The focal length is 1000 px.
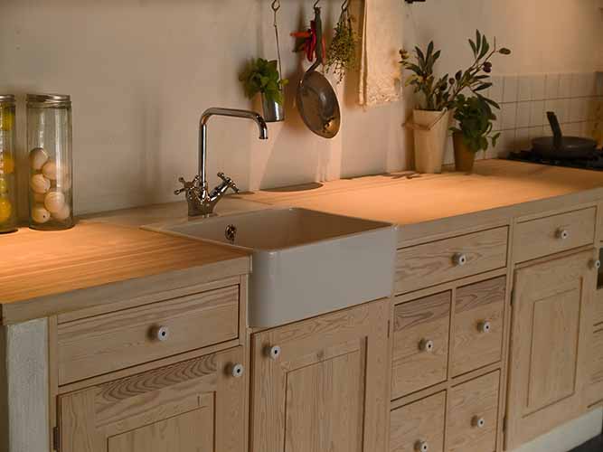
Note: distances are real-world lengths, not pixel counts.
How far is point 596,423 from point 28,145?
2308 mm

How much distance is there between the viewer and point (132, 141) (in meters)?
2.65

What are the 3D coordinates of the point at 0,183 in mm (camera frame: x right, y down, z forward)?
(-695, -97, 2311)

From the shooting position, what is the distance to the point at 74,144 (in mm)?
2523

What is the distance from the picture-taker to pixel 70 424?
184cm

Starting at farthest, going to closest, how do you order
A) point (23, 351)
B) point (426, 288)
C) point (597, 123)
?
point (597, 123), point (426, 288), point (23, 351)

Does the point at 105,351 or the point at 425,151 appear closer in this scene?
the point at 105,351

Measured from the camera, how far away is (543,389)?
3201 millimetres

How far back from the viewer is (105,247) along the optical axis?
7.20ft

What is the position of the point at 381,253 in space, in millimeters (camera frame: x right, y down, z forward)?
(194, 67, 2434)

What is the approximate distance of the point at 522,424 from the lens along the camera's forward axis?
3133 millimetres

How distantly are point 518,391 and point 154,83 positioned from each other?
1.45 m

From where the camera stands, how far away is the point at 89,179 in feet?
8.45

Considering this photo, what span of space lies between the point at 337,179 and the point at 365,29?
49cm

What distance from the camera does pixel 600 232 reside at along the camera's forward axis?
3.29m

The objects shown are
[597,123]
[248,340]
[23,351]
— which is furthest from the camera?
[597,123]

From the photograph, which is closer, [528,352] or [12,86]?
[12,86]

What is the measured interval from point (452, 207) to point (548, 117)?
1.20 meters

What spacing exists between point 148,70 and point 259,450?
105 centimetres

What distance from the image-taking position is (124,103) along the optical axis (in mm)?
2609

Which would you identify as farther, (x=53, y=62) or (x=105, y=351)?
(x=53, y=62)

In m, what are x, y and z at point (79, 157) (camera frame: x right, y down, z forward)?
(-0.56, -0.17, 2.54)

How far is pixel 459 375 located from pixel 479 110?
102 cm
